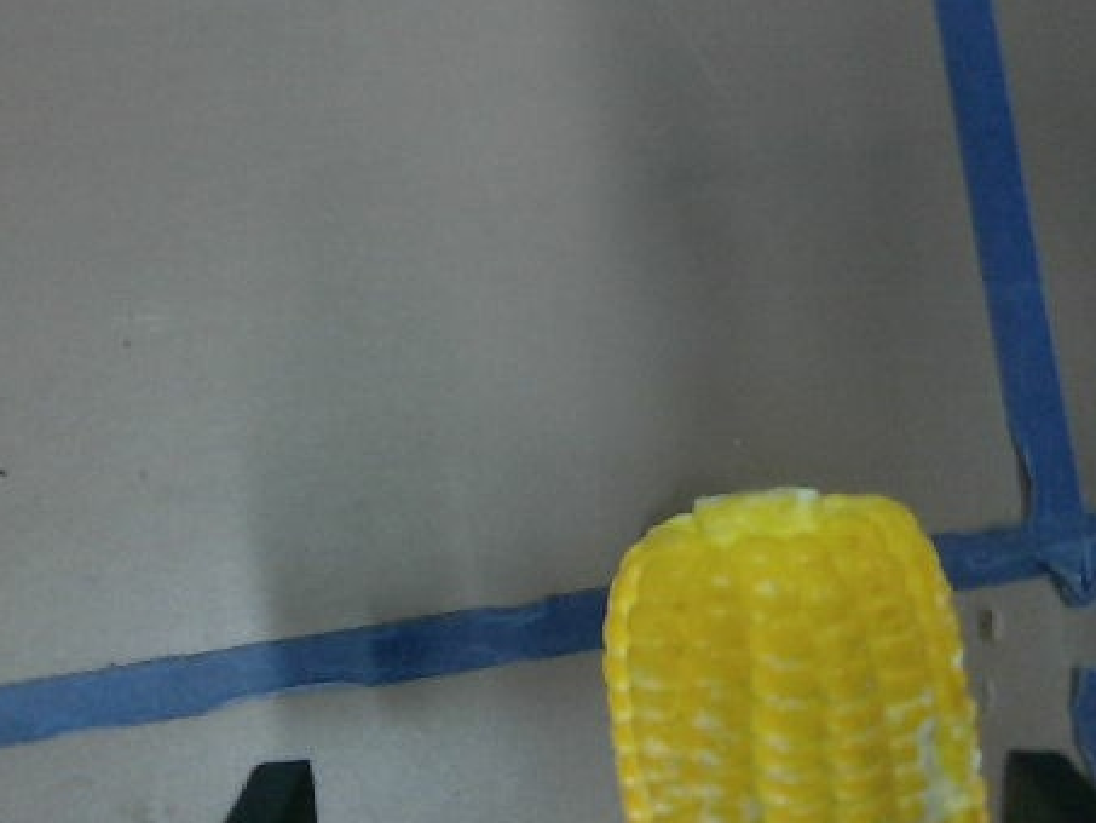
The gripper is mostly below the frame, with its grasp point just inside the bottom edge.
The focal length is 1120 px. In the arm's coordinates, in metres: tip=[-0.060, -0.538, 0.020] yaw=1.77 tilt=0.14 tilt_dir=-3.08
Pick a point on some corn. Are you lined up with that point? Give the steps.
Corn: pixel (785, 678)
Going straight down, the gripper lands at: (649, 783)
Gap right in the image ~ 0.018 m
Gap up in the image ~ 0.017 m
Image right, in the arm's axes = (cos(yaw), sin(yaw)) = (cos(1.77), sin(1.77)) = (-0.198, 0.980)
Image up, in the arm's axes = (-sin(yaw), cos(yaw)) = (-0.980, -0.198)
Move = gap right * image right + gap up * image up = 0.018 * (-0.198, 0.980) + 0.017 * (-0.980, -0.198) = (-0.020, 0.014) m
Target = tip + move = (-0.060, -0.538) + (-0.020, 0.014) = (-0.080, -0.524) m
Distance to move = sqrt((-0.020)**2 + 0.014**2) = 0.024 m
Lined up (within 0.02 m)? 0.024 >= 0.02, so no
